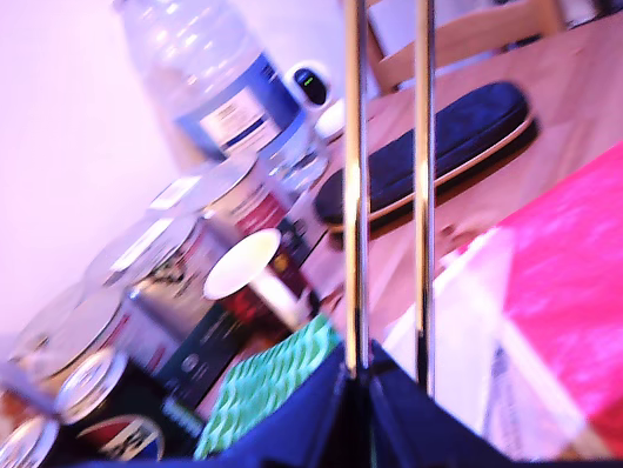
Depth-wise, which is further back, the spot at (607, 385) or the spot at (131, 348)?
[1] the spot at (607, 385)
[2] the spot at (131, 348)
2
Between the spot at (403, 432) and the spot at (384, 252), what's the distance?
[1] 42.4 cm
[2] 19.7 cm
1
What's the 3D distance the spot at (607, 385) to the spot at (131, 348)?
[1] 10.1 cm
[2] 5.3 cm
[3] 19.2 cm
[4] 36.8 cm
4
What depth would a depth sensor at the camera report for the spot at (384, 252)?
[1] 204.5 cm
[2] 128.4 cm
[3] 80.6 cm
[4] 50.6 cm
4
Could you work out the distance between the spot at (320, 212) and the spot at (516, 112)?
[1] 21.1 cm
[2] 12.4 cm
1
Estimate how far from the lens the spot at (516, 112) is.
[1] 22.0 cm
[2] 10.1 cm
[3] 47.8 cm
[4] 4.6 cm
3
